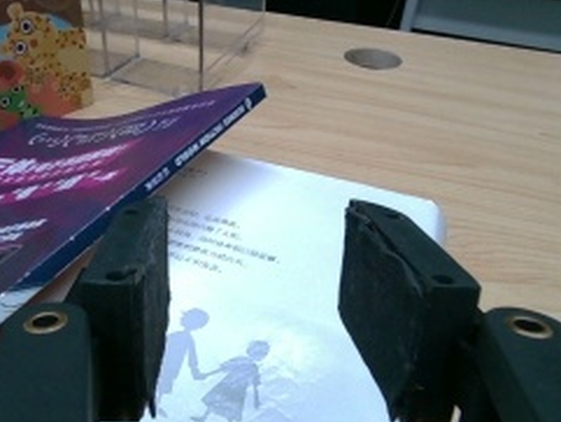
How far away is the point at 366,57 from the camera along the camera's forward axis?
46.2cm

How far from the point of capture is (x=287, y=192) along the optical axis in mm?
220

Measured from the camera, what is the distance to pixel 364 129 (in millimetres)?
354

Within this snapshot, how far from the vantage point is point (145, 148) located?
0.665 feet

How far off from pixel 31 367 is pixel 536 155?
35.0cm

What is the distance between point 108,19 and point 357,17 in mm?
1426

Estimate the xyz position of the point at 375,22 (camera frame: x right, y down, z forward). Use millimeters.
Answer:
(320, -648, 1807)

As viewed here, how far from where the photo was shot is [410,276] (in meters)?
0.08

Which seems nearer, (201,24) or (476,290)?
(476,290)

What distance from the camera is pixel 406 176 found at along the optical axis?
1.026 feet

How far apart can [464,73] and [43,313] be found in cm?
44.1

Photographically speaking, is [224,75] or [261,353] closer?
[261,353]

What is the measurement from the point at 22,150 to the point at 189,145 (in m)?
0.14

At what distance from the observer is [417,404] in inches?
3.21

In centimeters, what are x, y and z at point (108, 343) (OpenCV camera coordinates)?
(-2.6, 2.0, 7.2)

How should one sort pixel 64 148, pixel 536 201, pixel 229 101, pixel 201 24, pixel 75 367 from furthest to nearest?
pixel 201 24, pixel 536 201, pixel 64 148, pixel 229 101, pixel 75 367

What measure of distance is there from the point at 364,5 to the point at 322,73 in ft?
4.50

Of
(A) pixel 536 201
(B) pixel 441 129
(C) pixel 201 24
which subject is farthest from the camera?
(B) pixel 441 129

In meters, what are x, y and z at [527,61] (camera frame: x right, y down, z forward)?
(0.215, -0.131, 0.478)

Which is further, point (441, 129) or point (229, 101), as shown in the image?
point (441, 129)

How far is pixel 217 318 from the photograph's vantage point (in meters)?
0.16

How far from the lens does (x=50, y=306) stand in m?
0.07

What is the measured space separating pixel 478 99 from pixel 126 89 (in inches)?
10.57
